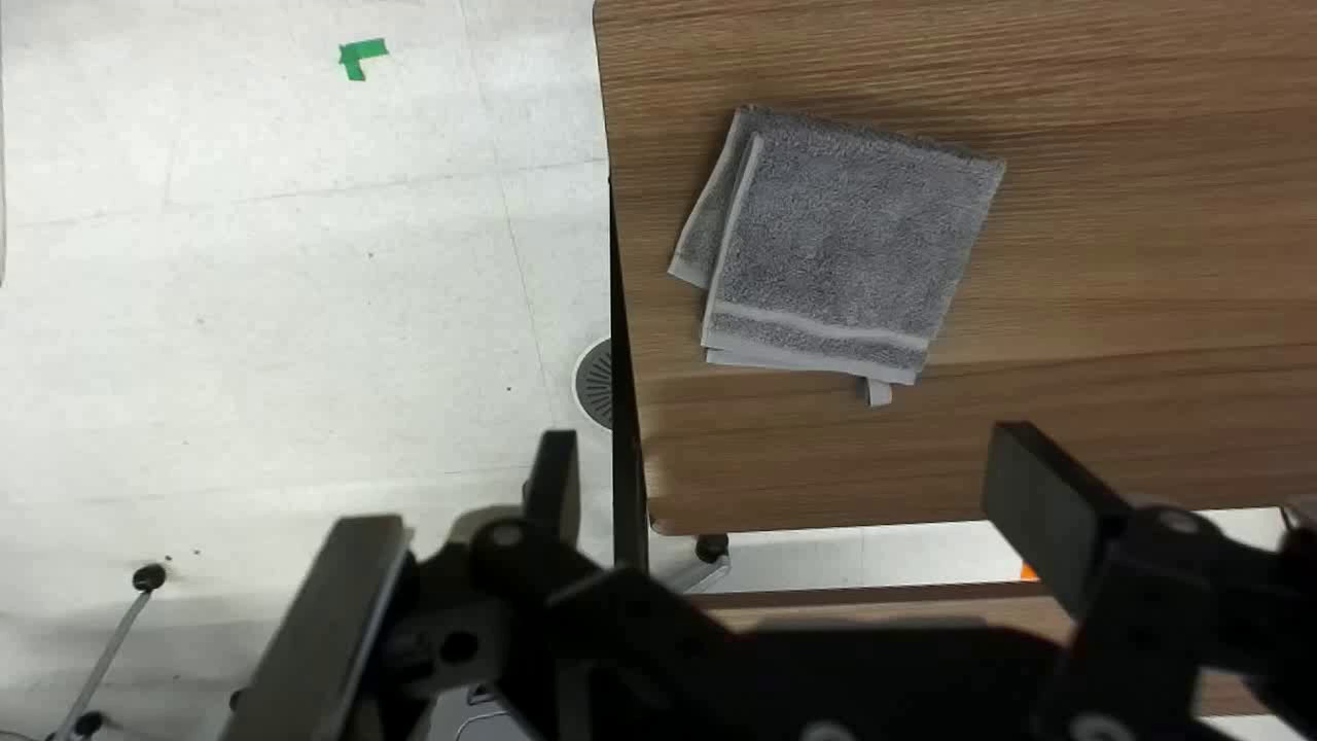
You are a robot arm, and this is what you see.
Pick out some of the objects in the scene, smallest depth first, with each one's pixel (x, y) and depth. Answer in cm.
- gray towel: [845, 248]; 55.5 cm
- green tape: [352, 54]; 117.3 cm
- round metal floor drain: [593, 379]; 148.5 cm

